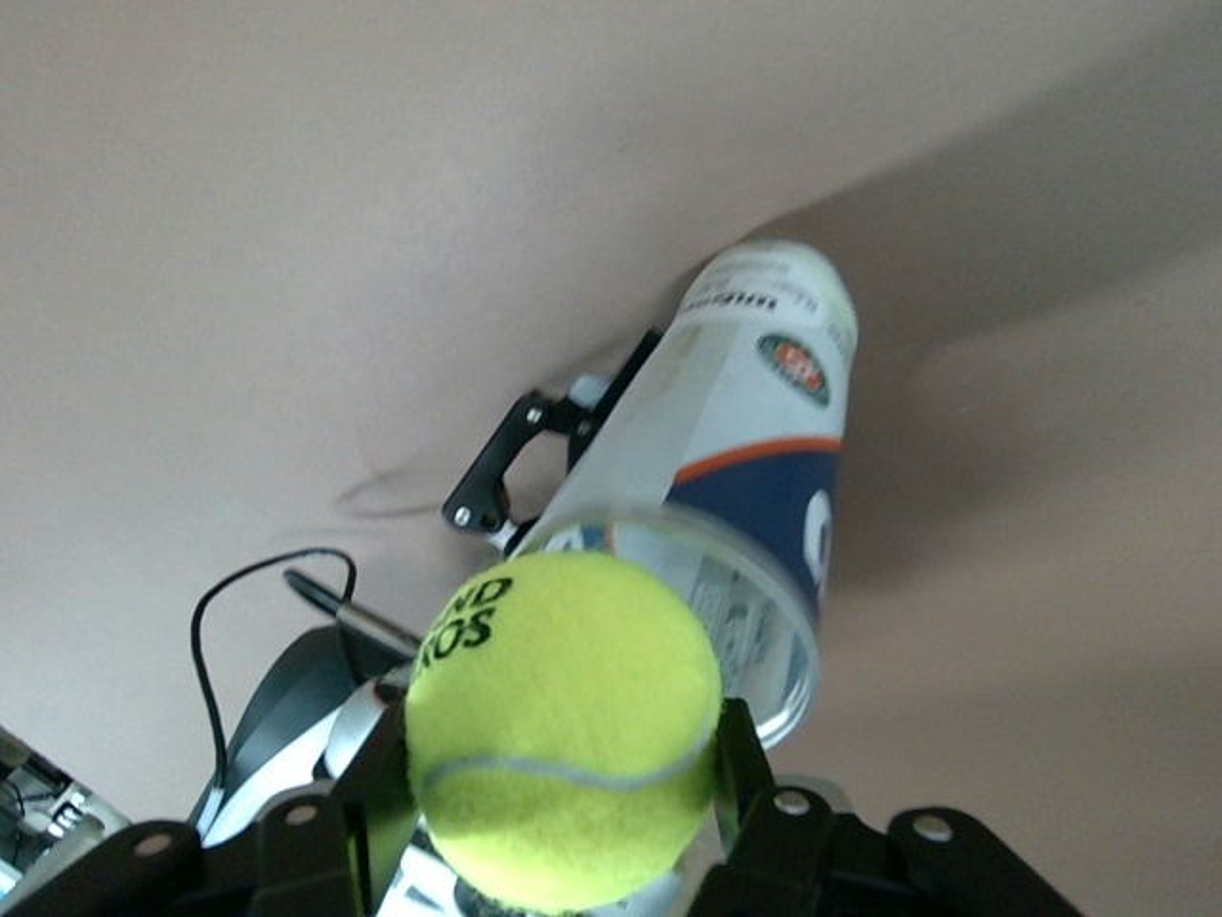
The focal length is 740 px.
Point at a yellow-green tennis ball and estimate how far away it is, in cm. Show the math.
Location: (566, 688)
Opposite edges: (407, 732), (713, 732)
Apparent size = 713 - 407 = 306 px
Physical size ~ 5.5 cm
Distance = focal length * physical size / apparent size = 740 * 5.5 / 306 = 13.3 cm
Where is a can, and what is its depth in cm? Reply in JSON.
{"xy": [707, 476], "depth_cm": 20.1}
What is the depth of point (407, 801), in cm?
13.8
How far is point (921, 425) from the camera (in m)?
0.346
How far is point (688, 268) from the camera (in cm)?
33.6
